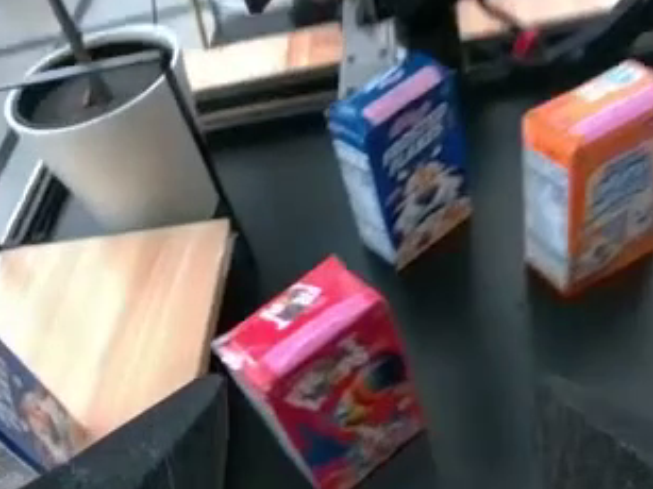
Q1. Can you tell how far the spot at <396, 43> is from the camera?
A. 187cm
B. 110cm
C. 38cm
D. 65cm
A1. D

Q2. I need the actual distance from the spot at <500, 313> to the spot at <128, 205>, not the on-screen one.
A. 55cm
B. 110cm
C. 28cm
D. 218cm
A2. C

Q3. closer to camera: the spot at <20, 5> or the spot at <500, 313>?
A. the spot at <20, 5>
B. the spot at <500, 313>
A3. B

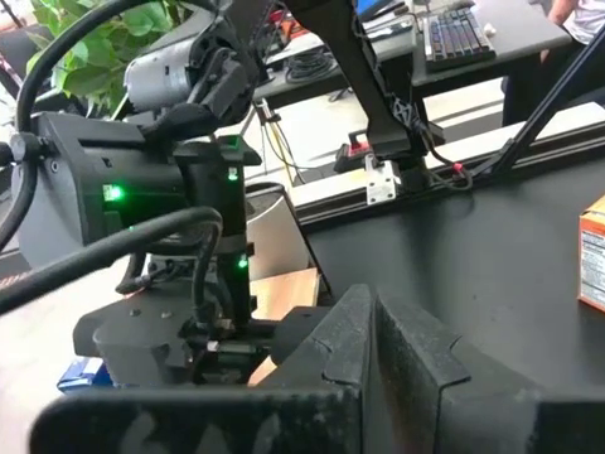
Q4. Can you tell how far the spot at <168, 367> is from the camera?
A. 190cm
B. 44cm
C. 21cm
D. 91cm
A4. C

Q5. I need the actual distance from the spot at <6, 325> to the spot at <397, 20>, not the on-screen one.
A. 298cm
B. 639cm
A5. A

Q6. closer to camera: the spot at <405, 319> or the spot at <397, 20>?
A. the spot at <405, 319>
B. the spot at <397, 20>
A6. A

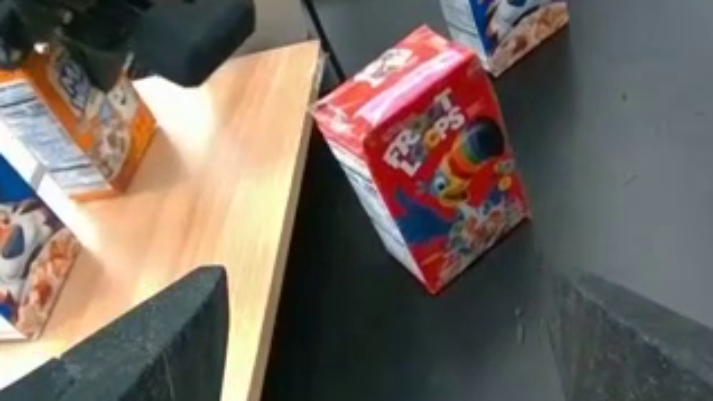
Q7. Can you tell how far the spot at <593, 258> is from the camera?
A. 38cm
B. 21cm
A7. A

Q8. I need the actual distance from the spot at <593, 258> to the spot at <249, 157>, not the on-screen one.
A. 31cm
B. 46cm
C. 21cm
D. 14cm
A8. C

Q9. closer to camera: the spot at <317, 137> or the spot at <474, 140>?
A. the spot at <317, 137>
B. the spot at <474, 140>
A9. B

